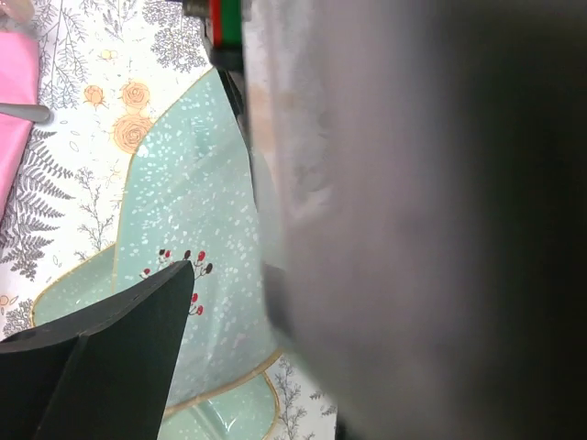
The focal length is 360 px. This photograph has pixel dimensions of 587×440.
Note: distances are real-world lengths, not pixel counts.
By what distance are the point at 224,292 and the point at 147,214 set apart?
0.103 m

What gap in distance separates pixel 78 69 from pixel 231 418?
36.5 centimetres

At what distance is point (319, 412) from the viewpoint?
13.58 inches

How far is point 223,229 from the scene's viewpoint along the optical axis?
207 millimetres

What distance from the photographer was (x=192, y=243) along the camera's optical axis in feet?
0.726

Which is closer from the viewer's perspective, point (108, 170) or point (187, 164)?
point (187, 164)

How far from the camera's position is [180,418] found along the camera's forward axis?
32.3 cm

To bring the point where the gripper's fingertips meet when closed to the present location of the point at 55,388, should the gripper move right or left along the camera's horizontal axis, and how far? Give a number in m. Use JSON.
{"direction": "left", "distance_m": 0.039}

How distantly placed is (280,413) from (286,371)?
0.128 ft

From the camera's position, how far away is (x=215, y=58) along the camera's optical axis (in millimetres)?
56

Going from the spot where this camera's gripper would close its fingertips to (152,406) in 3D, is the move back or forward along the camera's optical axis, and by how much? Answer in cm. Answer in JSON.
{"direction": "back", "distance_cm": 4.3}

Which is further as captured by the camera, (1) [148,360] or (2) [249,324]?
(2) [249,324]

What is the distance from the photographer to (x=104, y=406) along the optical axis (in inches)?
3.12

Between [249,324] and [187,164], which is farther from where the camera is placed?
[187,164]

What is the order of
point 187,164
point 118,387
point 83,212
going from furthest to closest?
point 83,212, point 187,164, point 118,387

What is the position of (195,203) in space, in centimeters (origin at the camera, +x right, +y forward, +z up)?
(-5.9, 23.3, 1.3)

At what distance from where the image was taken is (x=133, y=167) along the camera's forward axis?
26.7 cm

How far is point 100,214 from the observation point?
1.111ft

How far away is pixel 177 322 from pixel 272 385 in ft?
0.803

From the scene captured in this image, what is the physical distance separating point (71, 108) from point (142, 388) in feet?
1.112

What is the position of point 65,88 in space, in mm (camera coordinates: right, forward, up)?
(-216, 349, 132)

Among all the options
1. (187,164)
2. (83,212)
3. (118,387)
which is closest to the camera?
(118,387)

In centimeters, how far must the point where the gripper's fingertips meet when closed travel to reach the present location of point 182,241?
10.2

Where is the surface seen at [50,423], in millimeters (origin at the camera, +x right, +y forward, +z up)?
(-44, 66, -37)

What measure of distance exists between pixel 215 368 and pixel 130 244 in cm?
12.1

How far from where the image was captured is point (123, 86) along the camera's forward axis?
0.357 metres

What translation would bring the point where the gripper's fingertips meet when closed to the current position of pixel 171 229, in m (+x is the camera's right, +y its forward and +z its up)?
(-0.075, 0.090, 0.014)
